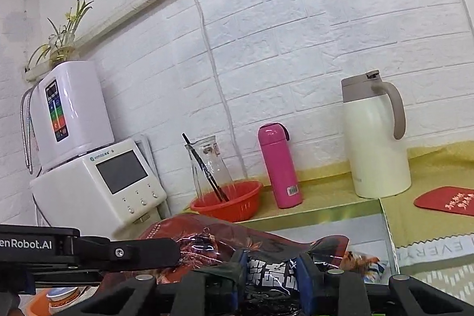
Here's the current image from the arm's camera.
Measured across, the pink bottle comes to 6.1 centimeters.
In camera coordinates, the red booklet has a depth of 45.5 centimeters.
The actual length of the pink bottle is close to 20.1 centimeters.
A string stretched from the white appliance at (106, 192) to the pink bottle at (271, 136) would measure 45.7 centimeters.
